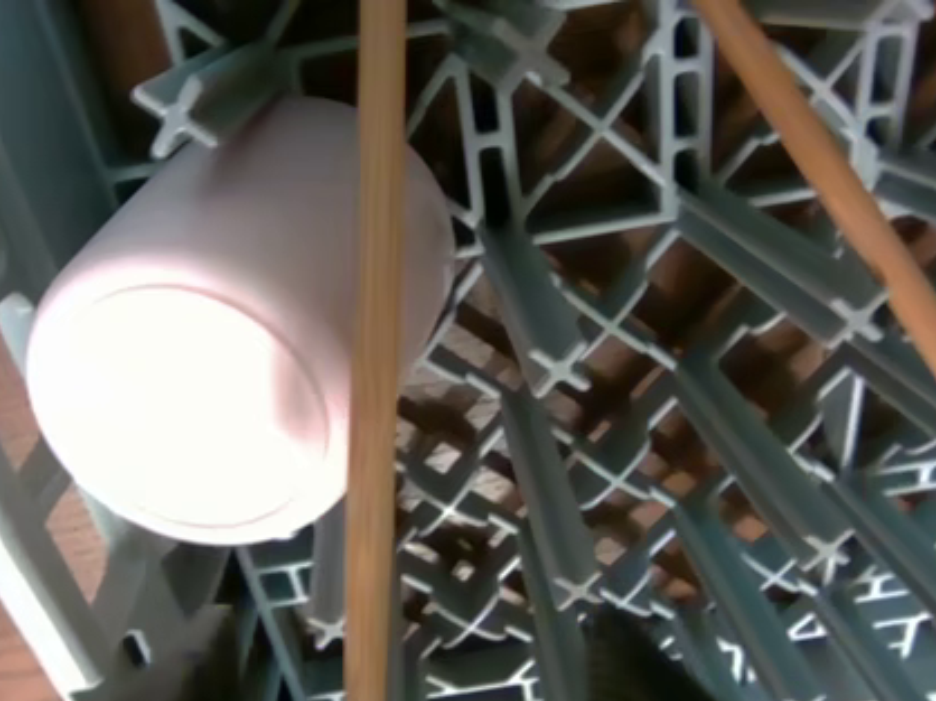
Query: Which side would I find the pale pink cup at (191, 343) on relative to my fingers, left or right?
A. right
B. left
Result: B
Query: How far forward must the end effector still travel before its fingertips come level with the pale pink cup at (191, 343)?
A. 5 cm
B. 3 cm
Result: B
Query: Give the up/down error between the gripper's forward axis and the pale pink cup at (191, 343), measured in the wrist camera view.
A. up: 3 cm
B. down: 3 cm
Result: A
